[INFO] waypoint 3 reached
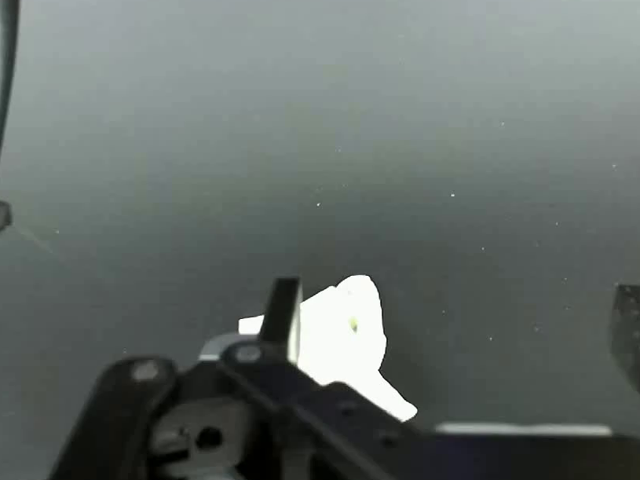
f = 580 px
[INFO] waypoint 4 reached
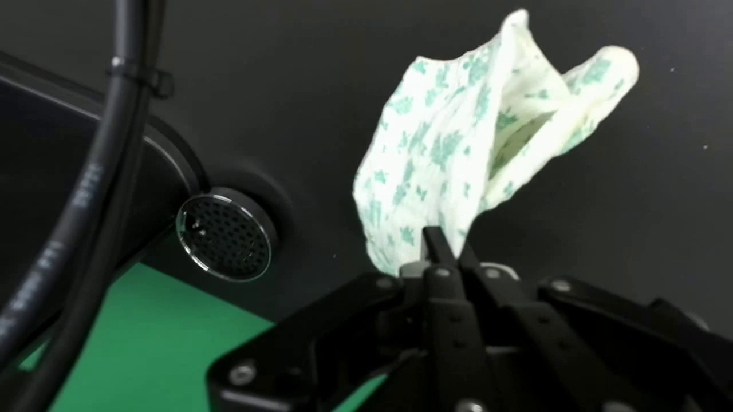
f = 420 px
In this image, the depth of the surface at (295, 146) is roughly 0.336 meters.
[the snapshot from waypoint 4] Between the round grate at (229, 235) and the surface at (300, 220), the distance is 0.062 meters.
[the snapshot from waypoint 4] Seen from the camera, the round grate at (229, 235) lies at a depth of 0.363 meters.
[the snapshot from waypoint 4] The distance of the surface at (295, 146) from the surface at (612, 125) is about 0.224 meters.
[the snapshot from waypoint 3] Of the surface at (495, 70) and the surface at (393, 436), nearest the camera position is the surface at (393, 436).
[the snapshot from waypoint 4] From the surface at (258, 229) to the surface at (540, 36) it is 0.248 meters.
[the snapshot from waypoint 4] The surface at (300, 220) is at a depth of 0.372 meters.
